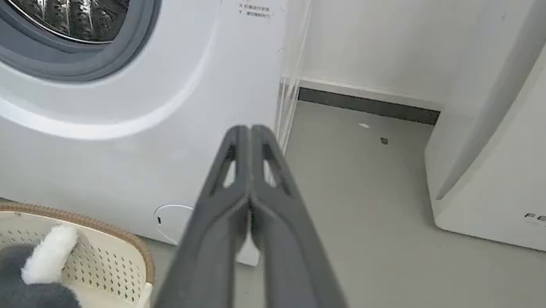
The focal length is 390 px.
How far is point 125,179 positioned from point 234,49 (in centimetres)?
28.6

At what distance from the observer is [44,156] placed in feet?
1.833

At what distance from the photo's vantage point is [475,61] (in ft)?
2.131

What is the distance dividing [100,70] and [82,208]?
11.31 inches

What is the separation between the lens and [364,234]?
0.747 metres

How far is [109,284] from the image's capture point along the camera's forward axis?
58.2 centimetres

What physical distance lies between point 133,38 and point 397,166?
660 mm

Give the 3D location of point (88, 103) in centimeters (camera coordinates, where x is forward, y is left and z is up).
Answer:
(49.5, 24.7, 6.6)

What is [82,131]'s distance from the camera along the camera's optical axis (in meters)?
0.514

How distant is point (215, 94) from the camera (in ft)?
1.366

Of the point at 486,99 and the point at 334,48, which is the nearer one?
the point at 486,99

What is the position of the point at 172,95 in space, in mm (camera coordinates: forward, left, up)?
(451, 121, 70)

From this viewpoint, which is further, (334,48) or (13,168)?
(334,48)

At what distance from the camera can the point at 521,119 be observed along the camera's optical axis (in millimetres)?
546

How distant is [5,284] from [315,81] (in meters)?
0.761

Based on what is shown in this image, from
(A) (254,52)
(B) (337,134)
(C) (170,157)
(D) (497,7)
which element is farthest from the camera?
(B) (337,134)

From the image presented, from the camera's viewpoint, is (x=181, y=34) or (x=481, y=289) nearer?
(x=181, y=34)

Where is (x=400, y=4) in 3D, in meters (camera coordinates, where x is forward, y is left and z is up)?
(0.810, -0.270, 0.316)

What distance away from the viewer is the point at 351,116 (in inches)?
39.79

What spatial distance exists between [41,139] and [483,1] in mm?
843

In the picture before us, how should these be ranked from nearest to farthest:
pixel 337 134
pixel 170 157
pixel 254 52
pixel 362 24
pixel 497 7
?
pixel 254 52, pixel 170 157, pixel 497 7, pixel 362 24, pixel 337 134

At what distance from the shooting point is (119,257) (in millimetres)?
535

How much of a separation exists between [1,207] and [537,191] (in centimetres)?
79.6
